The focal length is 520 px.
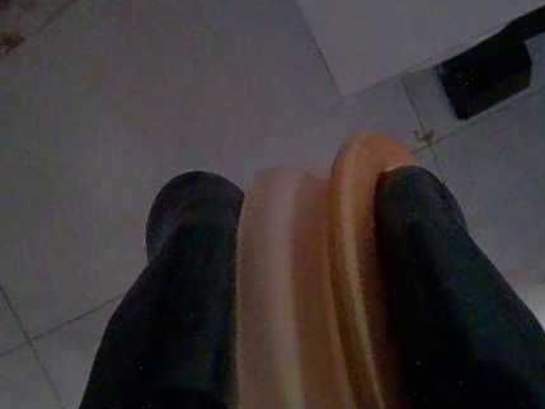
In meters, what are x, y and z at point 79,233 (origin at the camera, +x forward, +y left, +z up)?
(0.604, 0.226, -0.033)

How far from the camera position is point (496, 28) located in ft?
1.055

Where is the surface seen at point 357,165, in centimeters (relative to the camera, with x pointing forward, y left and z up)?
(9.1, -1.5, 0.7)

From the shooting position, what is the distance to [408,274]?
2.71 inches

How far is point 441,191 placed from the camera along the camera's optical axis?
0.293ft

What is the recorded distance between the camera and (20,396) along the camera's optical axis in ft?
2.042

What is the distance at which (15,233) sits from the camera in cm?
59.6

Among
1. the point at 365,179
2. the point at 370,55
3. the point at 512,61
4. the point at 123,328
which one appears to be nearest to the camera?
the point at 123,328

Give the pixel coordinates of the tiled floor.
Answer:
(113,126)

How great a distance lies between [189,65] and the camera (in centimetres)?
57.6

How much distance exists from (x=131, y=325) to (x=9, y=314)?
0.629 m

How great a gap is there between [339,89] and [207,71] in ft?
0.527

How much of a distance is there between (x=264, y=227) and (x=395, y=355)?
25mm

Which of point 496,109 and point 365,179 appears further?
point 496,109

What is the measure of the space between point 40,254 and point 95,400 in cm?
60.1

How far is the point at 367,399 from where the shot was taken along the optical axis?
0.203 ft

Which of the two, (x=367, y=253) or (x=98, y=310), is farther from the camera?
(x=98, y=310)

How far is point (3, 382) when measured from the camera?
615mm
